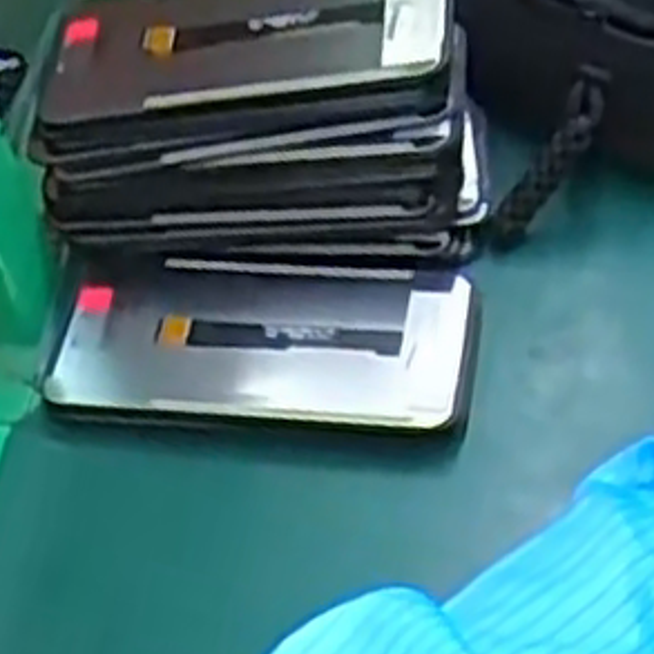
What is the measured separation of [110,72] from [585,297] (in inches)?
7.95

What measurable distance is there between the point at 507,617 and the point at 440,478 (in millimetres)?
172

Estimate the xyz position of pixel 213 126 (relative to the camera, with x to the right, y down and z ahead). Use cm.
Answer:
(-4.2, -7.4, 52.9)

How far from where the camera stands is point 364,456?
1.660 ft

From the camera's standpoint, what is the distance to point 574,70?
0.560 meters

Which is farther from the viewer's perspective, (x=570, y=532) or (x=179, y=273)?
(x=179, y=273)

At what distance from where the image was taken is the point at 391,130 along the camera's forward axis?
1.703 feet

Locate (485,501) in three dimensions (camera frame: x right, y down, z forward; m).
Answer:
(0.057, 0.062, 0.494)

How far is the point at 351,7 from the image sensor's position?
533 mm

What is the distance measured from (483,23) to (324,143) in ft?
0.302

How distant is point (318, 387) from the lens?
20.04 inches

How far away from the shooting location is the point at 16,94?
688mm

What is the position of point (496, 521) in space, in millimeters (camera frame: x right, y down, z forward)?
(61, 70, 493)

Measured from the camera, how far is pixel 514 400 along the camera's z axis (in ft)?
1.704

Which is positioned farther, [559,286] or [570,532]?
[559,286]

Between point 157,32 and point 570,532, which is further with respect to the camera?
point 157,32

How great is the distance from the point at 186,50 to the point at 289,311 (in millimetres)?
106

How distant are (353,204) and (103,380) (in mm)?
117

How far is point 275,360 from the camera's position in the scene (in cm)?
52.2

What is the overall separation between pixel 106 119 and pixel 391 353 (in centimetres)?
13.9

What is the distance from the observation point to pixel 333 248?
0.561 m
